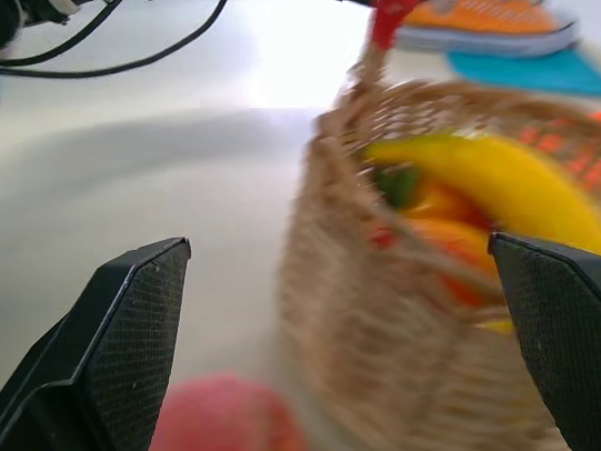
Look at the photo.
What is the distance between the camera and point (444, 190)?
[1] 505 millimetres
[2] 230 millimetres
[2] 230 millimetres
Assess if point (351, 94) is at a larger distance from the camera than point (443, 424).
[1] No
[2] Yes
[2] Yes
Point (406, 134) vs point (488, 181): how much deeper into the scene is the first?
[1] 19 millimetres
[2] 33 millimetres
[2] 33 millimetres
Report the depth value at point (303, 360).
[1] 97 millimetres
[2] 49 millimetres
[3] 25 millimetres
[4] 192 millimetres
[4] 192 millimetres
